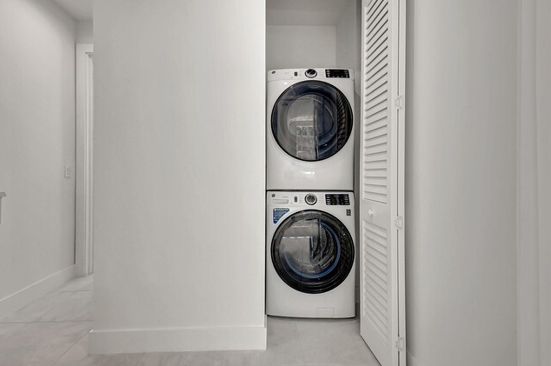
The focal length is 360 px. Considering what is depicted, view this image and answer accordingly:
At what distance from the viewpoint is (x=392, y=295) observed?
1.70 meters

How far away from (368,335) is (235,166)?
1.24m

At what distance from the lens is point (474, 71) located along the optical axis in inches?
48.6

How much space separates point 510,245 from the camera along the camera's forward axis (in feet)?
3.53

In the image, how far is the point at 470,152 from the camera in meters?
1.26

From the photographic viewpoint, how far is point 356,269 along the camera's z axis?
2768 mm

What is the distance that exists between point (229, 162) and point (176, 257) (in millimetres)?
622

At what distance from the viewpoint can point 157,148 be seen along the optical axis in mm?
2049

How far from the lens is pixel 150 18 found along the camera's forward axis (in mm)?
2032

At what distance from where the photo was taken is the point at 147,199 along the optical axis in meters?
2.05

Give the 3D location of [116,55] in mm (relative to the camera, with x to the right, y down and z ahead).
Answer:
(-887, -711, 2023)

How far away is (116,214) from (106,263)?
0.28 m

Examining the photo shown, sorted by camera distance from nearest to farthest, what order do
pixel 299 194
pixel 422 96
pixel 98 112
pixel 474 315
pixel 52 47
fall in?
1. pixel 474 315
2. pixel 422 96
3. pixel 98 112
4. pixel 299 194
5. pixel 52 47

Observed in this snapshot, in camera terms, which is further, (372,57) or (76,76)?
(76,76)

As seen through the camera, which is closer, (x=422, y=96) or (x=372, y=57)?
(x=422, y=96)

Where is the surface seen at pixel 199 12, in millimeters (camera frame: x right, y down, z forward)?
(-429, -961, 2051)

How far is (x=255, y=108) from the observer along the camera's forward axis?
208 centimetres

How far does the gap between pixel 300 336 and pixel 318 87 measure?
1657mm

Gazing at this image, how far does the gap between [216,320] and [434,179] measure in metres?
1.40

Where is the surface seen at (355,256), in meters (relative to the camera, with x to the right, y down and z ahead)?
(0.56, 0.51, 2.52)

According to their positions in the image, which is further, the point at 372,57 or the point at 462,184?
the point at 372,57

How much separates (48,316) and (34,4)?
8.04 ft

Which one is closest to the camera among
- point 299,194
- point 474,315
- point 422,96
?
point 474,315
